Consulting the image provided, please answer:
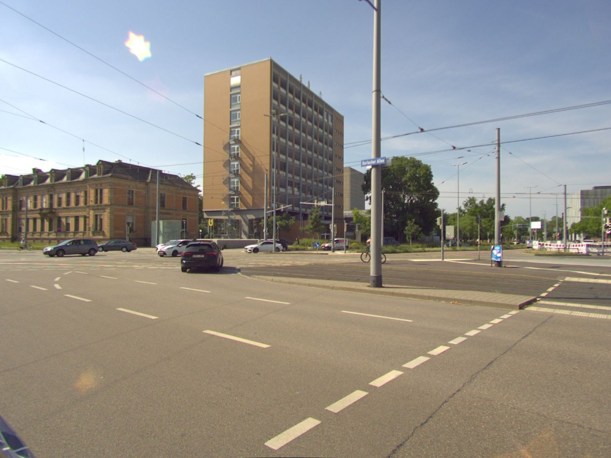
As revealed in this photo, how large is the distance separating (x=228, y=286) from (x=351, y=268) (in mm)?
10701

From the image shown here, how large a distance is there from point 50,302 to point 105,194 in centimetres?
5711

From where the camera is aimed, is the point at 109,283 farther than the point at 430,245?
No

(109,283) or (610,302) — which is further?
(109,283)

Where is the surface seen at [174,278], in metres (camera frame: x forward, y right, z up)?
(15.74, -5.47, -1.99)

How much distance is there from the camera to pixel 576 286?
47.1 ft

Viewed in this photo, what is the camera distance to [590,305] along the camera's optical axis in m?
9.60

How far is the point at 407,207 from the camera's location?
7928cm

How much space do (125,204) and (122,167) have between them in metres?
7.19

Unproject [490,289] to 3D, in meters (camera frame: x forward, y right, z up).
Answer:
(13.04, 6.20, -1.96)

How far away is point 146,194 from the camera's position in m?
64.9

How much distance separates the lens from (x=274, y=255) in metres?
39.1

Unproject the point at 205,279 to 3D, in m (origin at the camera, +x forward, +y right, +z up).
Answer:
(15.09, -4.01, -1.98)

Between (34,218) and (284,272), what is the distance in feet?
231

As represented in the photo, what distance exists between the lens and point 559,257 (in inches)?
1518

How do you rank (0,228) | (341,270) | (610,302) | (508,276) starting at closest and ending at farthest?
(610,302), (508,276), (341,270), (0,228)

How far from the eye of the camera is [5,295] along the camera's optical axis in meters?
9.74

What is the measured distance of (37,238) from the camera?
6882cm

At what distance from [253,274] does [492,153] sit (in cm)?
1510

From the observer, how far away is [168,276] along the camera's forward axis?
16.5 metres

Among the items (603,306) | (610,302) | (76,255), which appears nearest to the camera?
(603,306)

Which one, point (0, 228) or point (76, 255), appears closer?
point (76, 255)

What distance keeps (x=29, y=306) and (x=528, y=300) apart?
1161 cm
